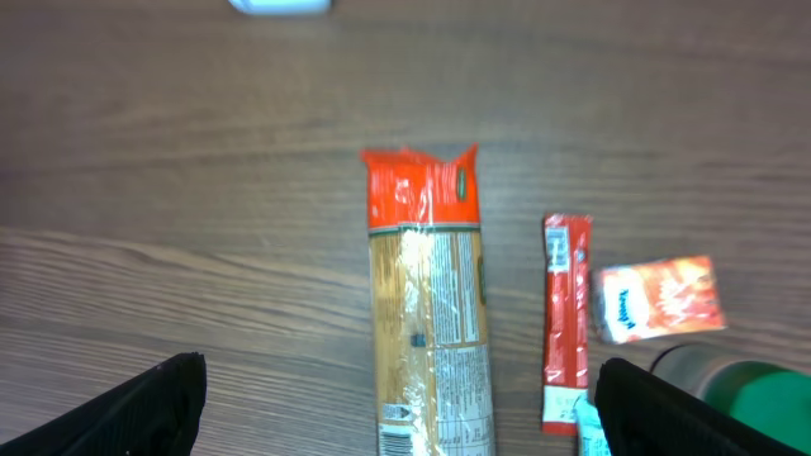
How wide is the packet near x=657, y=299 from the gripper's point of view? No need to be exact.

5 cm

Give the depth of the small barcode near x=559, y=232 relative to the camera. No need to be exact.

Close to 31 cm.

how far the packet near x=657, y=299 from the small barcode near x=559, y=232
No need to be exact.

It's about 8 cm.

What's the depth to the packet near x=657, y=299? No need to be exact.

Its depth is about 28 cm.

